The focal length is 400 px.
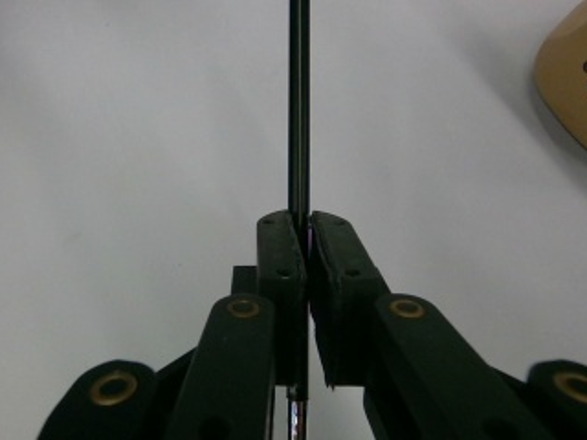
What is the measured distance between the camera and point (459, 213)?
0.595 feet

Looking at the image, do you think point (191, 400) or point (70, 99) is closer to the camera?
point (191, 400)

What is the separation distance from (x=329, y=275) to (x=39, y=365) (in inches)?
6.18

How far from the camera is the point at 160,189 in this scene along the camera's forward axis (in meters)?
0.185

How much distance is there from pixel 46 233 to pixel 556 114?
0.239 m

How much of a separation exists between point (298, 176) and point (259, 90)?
0.400ft

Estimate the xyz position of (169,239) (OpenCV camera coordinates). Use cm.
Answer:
(-5.7, 0.9, 17.9)

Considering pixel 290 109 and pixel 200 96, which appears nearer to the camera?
pixel 290 109

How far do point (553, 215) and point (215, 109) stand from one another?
0.528 ft

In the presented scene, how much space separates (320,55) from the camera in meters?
0.202

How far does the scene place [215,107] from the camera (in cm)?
19.5

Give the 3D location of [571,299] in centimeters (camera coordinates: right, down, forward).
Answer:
(11.4, 3.3, 17.2)

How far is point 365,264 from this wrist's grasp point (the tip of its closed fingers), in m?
0.037

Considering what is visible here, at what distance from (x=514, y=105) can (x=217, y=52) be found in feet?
0.482

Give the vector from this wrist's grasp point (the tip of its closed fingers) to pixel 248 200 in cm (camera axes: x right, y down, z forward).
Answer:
(-2.2, -1.5, 7.1)

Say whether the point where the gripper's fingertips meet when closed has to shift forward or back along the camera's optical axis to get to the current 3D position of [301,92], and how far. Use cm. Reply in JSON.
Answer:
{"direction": "back", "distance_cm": 2.2}

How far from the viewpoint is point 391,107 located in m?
0.194

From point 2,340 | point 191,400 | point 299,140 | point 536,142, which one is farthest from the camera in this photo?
point 536,142

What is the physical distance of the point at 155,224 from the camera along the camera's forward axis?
0.181 metres

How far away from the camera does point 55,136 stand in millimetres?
193

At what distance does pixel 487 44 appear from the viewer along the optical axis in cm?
20.2

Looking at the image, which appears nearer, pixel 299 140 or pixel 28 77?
pixel 299 140

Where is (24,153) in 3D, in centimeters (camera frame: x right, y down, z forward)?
(-13.6, -3.4, 19.1)

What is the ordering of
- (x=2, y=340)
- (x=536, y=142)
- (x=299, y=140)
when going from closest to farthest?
(x=299, y=140) < (x=2, y=340) < (x=536, y=142)

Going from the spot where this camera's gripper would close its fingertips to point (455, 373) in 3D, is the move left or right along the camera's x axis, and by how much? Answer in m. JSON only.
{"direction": "right", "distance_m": 0.021}

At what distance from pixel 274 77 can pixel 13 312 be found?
165 mm

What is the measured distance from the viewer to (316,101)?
0.195m
